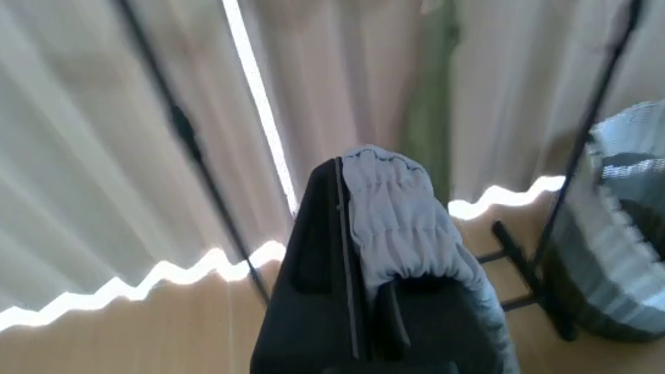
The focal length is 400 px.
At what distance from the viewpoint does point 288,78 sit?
885 millimetres

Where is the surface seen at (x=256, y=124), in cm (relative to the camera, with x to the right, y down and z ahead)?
(-18.4, -15.3, 94.9)

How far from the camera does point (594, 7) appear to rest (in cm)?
90.4

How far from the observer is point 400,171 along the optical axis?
0.122m

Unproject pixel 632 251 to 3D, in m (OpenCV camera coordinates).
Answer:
(0.572, 0.122, 0.760)

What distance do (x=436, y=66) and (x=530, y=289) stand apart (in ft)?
2.297

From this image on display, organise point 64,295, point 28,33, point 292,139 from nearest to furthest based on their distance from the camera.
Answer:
point 28,33
point 292,139
point 64,295

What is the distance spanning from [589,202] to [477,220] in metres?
0.468

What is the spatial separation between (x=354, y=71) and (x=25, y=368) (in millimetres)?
1349

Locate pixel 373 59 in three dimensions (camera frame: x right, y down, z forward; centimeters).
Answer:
(9.3, -29.0, 89.7)

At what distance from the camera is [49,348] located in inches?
48.33

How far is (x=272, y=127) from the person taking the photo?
0.969 metres

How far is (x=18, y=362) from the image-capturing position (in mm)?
1209

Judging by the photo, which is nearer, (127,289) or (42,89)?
(42,89)

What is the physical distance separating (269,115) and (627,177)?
3.172 ft

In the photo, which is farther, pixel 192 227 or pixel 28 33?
pixel 192 227

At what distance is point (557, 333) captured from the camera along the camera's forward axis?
1.068 m

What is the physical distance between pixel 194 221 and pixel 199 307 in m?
0.310

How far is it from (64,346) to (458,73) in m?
1.431

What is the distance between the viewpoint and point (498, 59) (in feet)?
3.115

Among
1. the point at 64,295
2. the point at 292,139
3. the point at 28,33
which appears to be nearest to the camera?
the point at 28,33

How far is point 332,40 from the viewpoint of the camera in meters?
0.843
